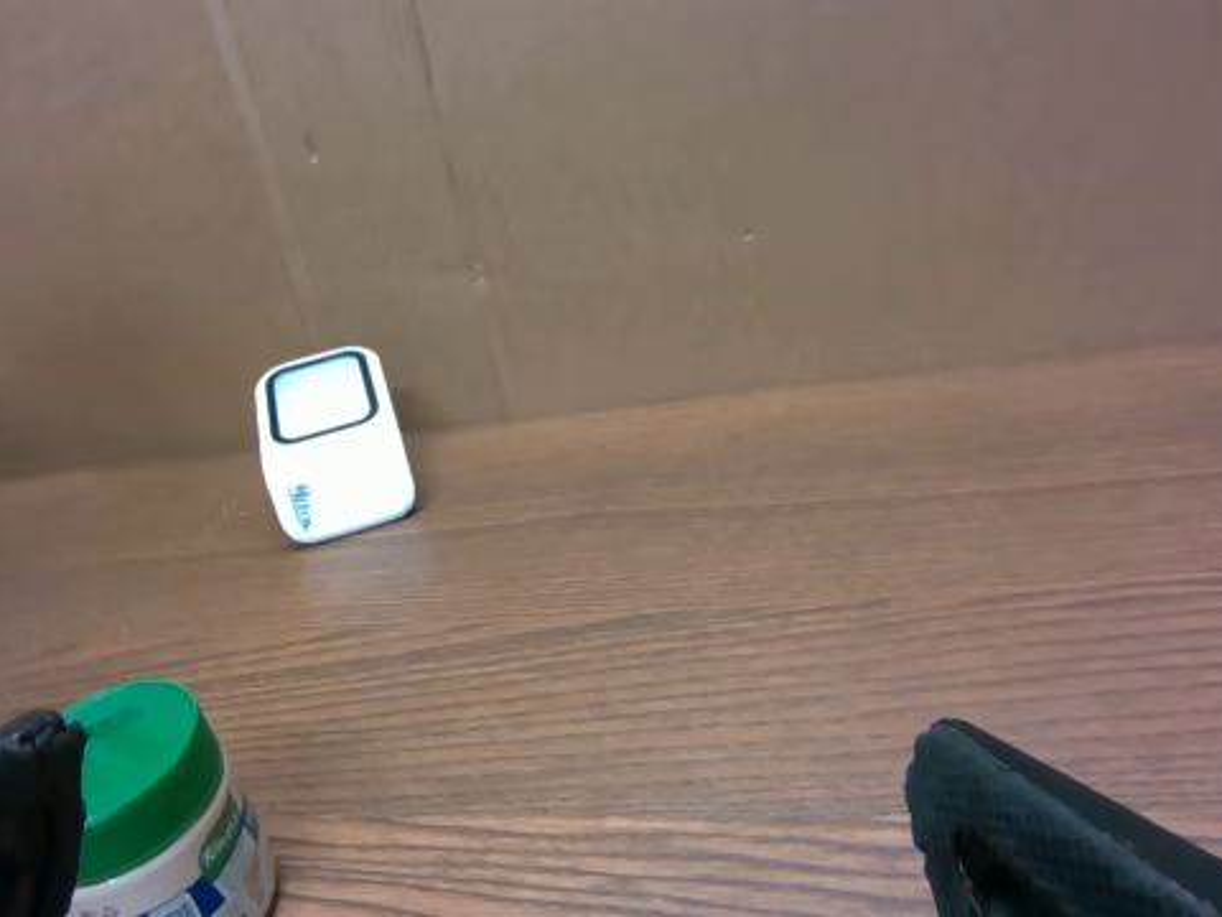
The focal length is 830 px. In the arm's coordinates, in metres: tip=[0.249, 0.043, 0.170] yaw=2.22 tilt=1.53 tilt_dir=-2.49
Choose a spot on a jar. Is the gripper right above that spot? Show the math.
Jar: pixel (176, 862)
Spot straight below the gripper: below the picture
Offset right in the picture ≈ -0.135 m
Offset up in the picture ≈ 0.101 m
Picture right, in the arm's axes = (cos(yaw), sin(yaw)) = (cos(2.22), sin(2.22)) = (-0.605, 0.797)
Picture up, in the arm's axes = (-sin(yaw), cos(yaw)) = (-0.797, -0.605)
Move = offset right × picture right + offset up × picture up = -0.135 × (-0.605, 0.797) + 0.101 × (-0.797, -0.605) = (0.001, -0.169) m
New position = tip + move = (0.249, 0.043) + (0.001, -0.169) = (0.250, -0.126) m
Distance to move = √(0.001² + (-0.169)²) = 0.169 m
Lined up (within 0.02 m)? 0.169 ≥ 0.02, so no
